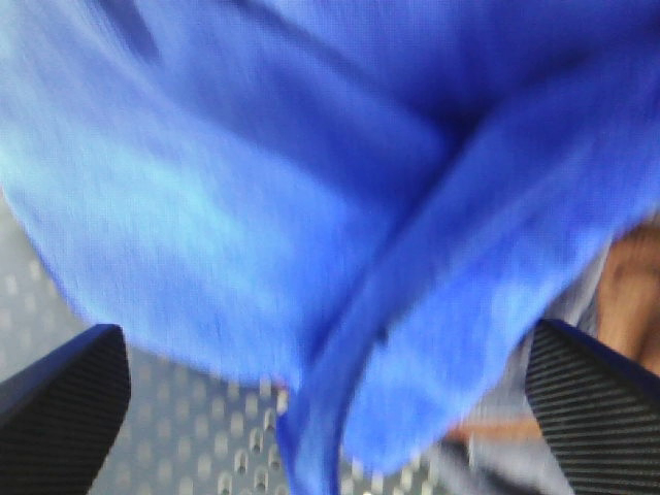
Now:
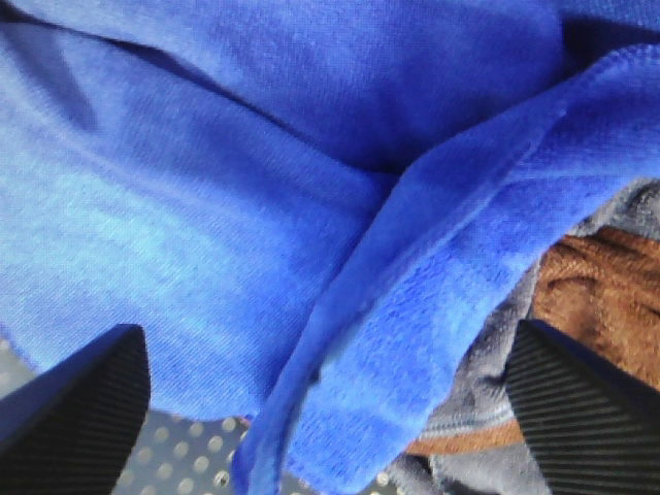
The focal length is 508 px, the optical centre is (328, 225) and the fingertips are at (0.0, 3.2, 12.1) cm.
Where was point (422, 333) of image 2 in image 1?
[481, 311]
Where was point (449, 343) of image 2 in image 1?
[507, 323]
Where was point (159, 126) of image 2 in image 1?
[224, 68]
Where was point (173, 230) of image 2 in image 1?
[227, 182]
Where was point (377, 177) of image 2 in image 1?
[446, 130]
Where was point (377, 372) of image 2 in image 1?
[431, 349]
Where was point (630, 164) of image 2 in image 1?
out of view
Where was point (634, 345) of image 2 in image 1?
out of view
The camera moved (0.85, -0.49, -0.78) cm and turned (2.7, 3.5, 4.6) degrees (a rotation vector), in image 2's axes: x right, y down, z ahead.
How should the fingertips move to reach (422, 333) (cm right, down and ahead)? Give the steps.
Match in image 1: (481, 311)
Lens distortion: small
With the camera's turn undone = (481, 311) rotated by (-2.7, -3.5, -4.6) degrees = (456, 323)
Shift in x = 456 - 422 = 34 px
Pixels from centre = 456 - 328 = 128 px
Depth = (focal length · move right - pixels from centre · move ahead) / shift = (508 · 0.85 - 128 · (-0.78)) / 34 = (431.8 - (-99.84)) / 34 = 531.64 / 34 = 15.6 cm
Right of the camera = (x - centre x) · depth / focal length = (422 - 328) · 15.6 / 508 = 2.9 cm
Down from the camera = (y - centre y) · depth / focal length = (333 - 225) · 15.6 / 508 = 3.3 cm
Offset = (right, down, depth) - fingertips = (2.9, 3.3, 15.6) - (0.0, 3.2, 12.1) = (2.9, 0.1, 3.5) cm
Would the fingertips close on that exact spot? no
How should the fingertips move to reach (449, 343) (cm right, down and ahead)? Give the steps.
Match in image 1: (507, 323)
Lens distortion: small
With the camera's turn undone = (507, 323) rotated by (-2.7, -3.5, -4.6) degrees = (482, 332)
Shift in x = 482 - 449 = 33 px
Pixels from centre = 482 - 328 = 154 px
Depth = (focal length · move right - pixels from centre · move ahead) / shift = (508 · 0.85 - 154 · (-0.78)) / 33 = (431.8 - (-120.12)) / 33 = 551.92 / 33 = 16.7 cm
Right of the camera = (x - centre x) · depth / focal length = (449 - 328) · 16.7 / 508 = 4.0 cm
Down from the camera = (y - centre y) · depth / focal length = (343 - 225) · 16.7 / 508 = 3.9 cm
Offset = (right, down, depth) - fingertips = (4.0, 3.9, 16.7) - (0.0, 3.2, 12.1) = (4.0, 0.7, 4.6) cm
Would the fingertips close on that exact spot? no
